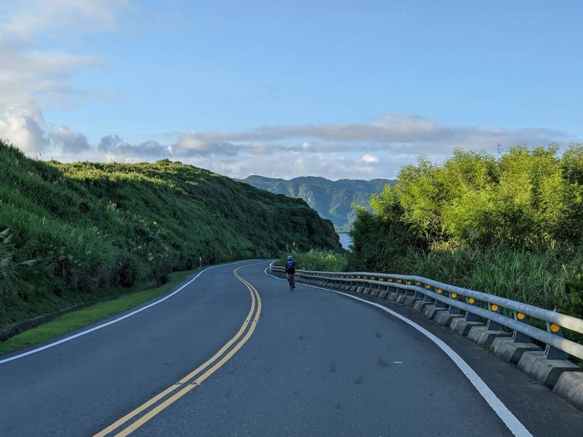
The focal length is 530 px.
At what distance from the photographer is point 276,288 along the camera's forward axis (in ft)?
89.5

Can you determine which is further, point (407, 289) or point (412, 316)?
point (407, 289)

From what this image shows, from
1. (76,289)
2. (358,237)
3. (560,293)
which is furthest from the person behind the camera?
(358,237)

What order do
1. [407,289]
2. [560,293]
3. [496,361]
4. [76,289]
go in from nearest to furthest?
[496,361], [560,293], [407,289], [76,289]

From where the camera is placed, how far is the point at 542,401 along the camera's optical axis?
19.3ft

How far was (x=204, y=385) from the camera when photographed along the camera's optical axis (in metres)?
7.03

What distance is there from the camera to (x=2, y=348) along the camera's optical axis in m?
10.4

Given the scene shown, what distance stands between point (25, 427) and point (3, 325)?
821cm

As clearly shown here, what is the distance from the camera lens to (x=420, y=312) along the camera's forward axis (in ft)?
47.3

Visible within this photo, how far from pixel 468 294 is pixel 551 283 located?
239 centimetres

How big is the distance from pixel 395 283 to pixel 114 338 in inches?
407

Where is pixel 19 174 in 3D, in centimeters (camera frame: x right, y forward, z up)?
(-1470, 2869, 237)

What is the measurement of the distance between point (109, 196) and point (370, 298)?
46.5m

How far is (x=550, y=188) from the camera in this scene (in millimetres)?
21363

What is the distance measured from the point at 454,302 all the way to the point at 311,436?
739cm

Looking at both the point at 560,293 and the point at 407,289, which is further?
the point at 407,289

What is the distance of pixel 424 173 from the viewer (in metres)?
29.8

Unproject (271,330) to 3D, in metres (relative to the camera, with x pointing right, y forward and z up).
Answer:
(-0.44, 11.84, -2.50)

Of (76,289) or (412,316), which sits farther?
(76,289)

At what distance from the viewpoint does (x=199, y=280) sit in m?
36.0

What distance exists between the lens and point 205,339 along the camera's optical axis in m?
10.9

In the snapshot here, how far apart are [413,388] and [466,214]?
1632 cm

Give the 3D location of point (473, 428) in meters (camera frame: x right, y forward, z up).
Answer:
(1.76, 5.14, -2.04)
